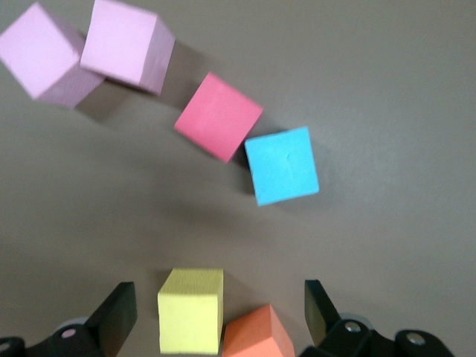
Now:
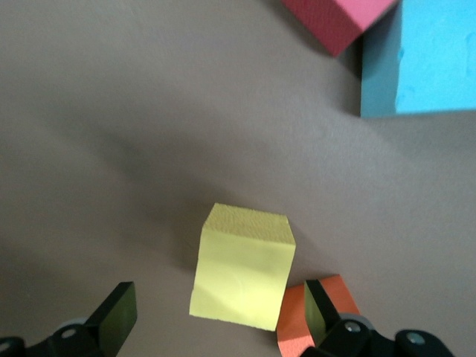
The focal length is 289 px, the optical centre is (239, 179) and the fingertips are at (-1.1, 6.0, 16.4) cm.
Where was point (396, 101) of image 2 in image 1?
[257, 198]
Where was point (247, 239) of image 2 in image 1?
[186, 297]
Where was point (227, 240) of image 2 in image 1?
[174, 299]
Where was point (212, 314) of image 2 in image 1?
[175, 349]
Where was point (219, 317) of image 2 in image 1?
[180, 350]
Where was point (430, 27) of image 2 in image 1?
[264, 155]
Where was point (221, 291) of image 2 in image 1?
[177, 333]
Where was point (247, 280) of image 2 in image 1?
[192, 323]
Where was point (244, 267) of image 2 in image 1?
[189, 315]
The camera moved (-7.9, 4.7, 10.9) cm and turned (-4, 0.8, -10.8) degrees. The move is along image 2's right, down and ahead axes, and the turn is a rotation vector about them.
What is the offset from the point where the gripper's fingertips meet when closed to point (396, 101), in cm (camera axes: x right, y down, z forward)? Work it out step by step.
Match in image 1: (257, 198)
Lens distortion: small
Corrected for the turn = (257, 198) rotated by (4, -0.8, 10.8) degrees = (251, 181)
Disparity in x = 251 - 396 = -145 px
Pixels from centre = 251 - 239 = 12 px
Depth = (focal length × move right - pixels from centre × move ahead) / disparity = (289 × (-7.9) - 12 × 10.9) / (-145) = (-2283.1 - 130.8) / (-145) = -2413.9 / (-145) = 16.6 cm
Right of the camera = (x - centre x) × depth / focal length = (396 - 239) × 16.6 / 289 = 9.0 cm
Down from the camera = (y - centre y) × depth / focal length = (101 - 179) × 16.6 / 289 = -4.5 cm
From the fingertips = (right, down, depth) - fingertips = (9.0, -4.5, 16.6) - (-1.1, 6.0, 16.4) = (10.1, -10.5, 0.2) cm
Would the fingertips close on that exact spot? no
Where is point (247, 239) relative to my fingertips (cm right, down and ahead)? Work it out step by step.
Match in image 1: (186, 297)
Lens distortion: small
Corrected for the turn = (186, 297) rotated by (4, -0.8, 10.8) degrees = (164, 263)
Disparity in x = 164 - 247 = -83 px
Pixels from centre = 164 - 239 = -75 px
Depth = (focal length × move right - pixels from centre × move ahead) / disparity = (289 × (-7.9) - (-75) × 10.9) / (-83) = (-2283.1 - (-817.5)) / (-83) = -1465.6 / (-83) = 17.7 cm
Right of the camera = (x - centre x) × depth / focal length = (247 - 239) × 17.7 / 289 = 0.5 cm
Down from the camera = (y - centre y) × depth / focal length = (239 - 179) × 17.7 / 289 = 3.7 cm
From the fingertips = (right, down, depth) - fingertips = (0.5, 3.7, 17.7) - (-1.1, 6.0, 16.4) = (1.6, -2.3, 1.3) cm
Would the fingertips close on that exact spot? no
